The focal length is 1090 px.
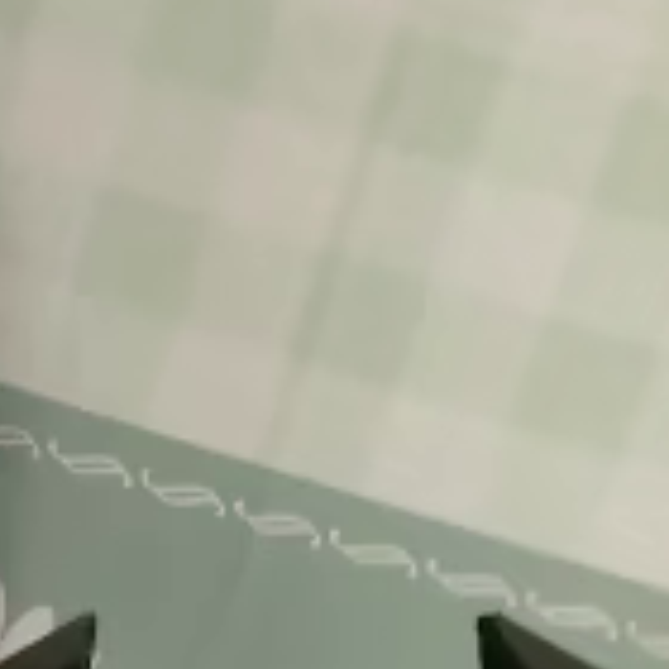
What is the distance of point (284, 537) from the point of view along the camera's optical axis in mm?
376

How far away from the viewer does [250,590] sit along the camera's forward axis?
0.377 m

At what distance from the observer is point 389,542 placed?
1.226 ft

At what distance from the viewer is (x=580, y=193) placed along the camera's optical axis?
0.372m

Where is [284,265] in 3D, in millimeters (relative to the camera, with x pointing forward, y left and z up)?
(377, 17, 23)

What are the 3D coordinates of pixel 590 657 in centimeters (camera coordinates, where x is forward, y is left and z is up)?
(36.8, -8.7, -10.9)

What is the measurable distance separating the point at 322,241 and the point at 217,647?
14.7cm

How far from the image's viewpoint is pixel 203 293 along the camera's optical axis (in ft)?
1.242

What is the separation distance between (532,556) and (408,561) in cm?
4.2

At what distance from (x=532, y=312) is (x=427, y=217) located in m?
0.047

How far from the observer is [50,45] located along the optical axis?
0.381m

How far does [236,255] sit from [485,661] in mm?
216

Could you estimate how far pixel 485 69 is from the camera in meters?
0.375

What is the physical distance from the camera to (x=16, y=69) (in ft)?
1.251

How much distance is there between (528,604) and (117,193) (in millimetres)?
199

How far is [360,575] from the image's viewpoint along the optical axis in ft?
1.229

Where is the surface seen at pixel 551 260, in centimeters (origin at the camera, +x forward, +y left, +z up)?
(37.2, -7.2, 2.4)

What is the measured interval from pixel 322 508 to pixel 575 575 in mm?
88
